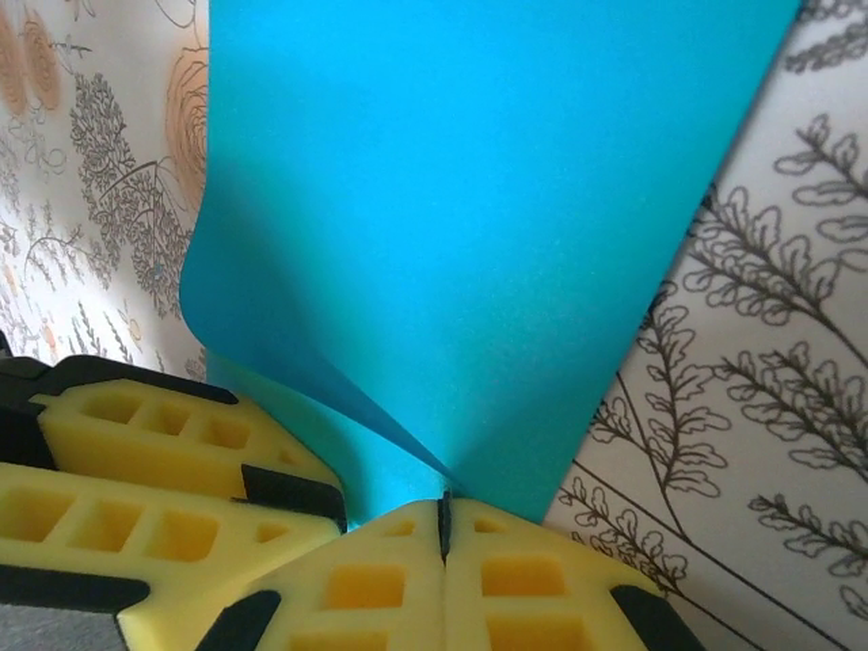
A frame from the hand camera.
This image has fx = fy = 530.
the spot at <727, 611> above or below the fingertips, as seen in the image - Below.
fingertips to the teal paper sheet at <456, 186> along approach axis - 7 mm.
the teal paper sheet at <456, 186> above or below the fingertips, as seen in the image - Above.
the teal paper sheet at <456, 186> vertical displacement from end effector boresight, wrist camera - Up by 58 mm.
